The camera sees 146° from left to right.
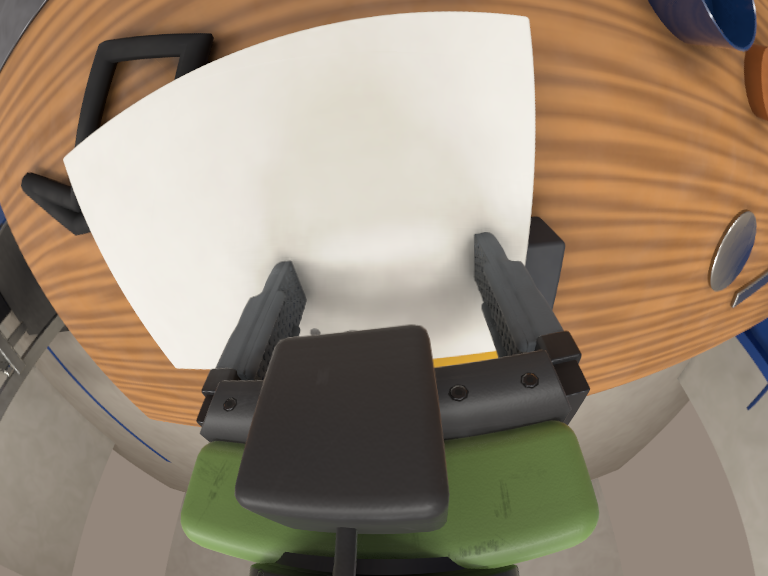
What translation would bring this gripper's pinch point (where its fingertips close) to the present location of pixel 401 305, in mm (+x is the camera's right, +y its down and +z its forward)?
(10, 20, 15)

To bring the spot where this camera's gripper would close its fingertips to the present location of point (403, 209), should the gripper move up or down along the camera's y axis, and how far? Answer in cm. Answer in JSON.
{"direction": "up", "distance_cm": 2.7}

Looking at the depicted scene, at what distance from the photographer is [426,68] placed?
0.10 m

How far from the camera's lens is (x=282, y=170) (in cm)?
12.6

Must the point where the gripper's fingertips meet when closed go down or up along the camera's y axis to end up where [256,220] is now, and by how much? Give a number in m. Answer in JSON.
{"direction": "up", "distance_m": 0.024}

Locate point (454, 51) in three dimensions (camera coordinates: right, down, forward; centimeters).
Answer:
(2.9, -9.7, 9.4)

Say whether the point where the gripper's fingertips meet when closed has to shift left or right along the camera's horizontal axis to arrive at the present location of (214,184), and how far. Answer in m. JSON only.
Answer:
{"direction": "left", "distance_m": 0.085}

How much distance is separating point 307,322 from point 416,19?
0.17 metres

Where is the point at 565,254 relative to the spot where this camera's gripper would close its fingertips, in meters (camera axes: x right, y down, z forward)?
(0.153, -0.018, 0.064)

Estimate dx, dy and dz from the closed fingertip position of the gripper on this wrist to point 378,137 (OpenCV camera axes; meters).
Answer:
(-0.003, -0.054, -0.040)

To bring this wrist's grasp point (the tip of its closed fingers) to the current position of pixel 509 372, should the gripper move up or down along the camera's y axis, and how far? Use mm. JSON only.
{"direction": "down", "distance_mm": 31}

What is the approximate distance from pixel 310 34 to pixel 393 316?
0.503 ft

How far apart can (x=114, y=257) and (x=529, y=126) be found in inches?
10.34

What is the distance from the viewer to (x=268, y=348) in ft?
0.38

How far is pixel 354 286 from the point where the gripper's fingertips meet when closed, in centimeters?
2.0

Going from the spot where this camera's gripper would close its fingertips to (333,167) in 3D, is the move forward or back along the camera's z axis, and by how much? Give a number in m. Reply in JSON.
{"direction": "back", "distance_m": 0.032}

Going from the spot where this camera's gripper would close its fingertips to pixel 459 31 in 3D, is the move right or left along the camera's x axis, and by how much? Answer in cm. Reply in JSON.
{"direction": "right", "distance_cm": 3.1}

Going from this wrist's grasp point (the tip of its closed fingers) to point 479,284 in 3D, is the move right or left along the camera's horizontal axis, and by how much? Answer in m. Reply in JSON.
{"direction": "right", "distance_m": 0.048}

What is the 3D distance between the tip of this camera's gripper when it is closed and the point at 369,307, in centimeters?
2.8

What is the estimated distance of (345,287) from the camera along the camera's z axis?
0.543 feet
